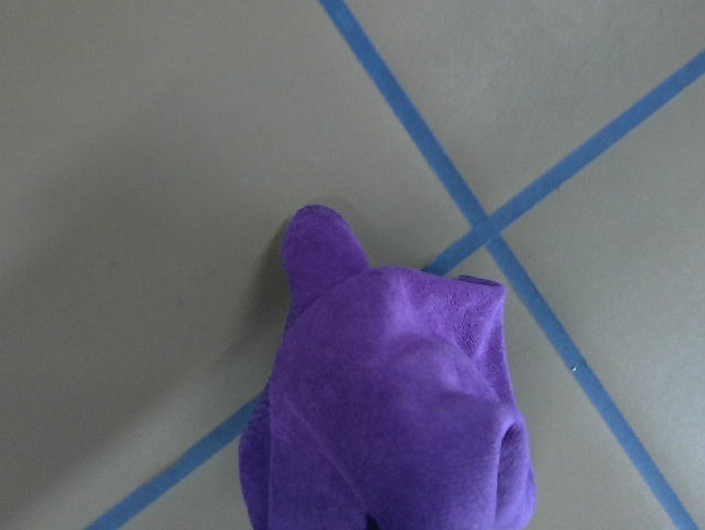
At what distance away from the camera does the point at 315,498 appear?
0.16 meters

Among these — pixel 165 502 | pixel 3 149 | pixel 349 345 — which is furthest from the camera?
pixel 165 502

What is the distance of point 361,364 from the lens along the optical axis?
6.39 inches

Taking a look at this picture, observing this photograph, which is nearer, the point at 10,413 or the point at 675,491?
the point at 10,413

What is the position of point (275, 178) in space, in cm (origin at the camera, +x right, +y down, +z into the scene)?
(-3.6, -4.0, 23.9)

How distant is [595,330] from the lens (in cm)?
26.8

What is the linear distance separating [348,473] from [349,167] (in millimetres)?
142

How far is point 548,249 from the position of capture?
0.26 m

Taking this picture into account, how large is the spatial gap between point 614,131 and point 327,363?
198 millimetres

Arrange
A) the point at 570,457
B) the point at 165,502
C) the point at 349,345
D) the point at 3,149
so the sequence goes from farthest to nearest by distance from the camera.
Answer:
the point at 570,457 > the point at 165,502 > the point at 3,149 > the point at 349,345

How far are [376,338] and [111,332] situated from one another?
135 mm

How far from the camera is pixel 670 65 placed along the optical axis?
26.3cm

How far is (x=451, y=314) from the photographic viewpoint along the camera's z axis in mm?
200

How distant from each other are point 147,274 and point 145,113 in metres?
0.07

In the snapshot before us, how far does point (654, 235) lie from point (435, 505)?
0.21m

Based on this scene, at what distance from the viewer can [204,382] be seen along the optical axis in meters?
0.24

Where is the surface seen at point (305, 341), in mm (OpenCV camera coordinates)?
(-16, 26, 177)

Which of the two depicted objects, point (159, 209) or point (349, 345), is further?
point (159, 209)

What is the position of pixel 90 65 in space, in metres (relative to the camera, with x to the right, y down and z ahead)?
(-0.115, -0.087, 0.223)

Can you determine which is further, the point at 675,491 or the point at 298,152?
the point at 675,491

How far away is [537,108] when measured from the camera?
0.25 meters

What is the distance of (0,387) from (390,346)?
0.18 metres

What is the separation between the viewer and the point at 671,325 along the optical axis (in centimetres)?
27.4
